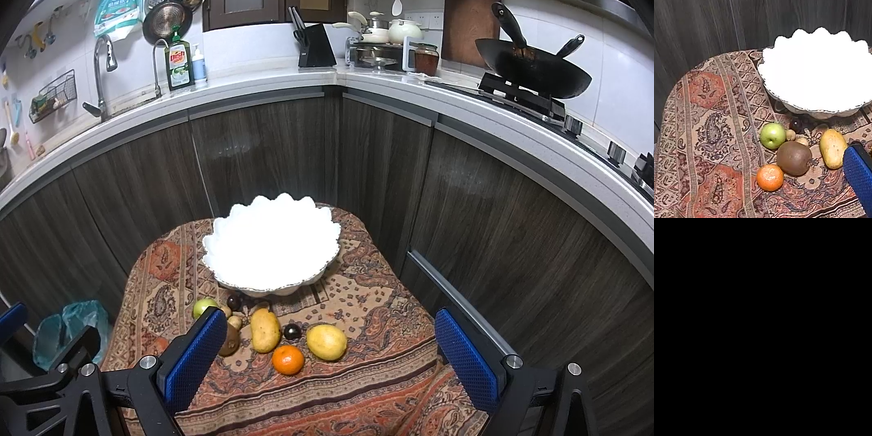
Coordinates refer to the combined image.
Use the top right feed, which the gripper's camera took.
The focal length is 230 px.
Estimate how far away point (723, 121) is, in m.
0.484
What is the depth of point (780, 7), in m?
0.726
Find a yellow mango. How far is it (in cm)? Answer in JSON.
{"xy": [832, 148], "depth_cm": 36.9}
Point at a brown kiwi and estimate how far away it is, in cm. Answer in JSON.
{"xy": [794, 157], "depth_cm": 35.7}
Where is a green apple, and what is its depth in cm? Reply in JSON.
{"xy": [772, 135], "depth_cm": 40.2}
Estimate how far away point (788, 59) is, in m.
0.573
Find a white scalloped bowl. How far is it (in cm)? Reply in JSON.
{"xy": [820, 74], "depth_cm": 54.7}
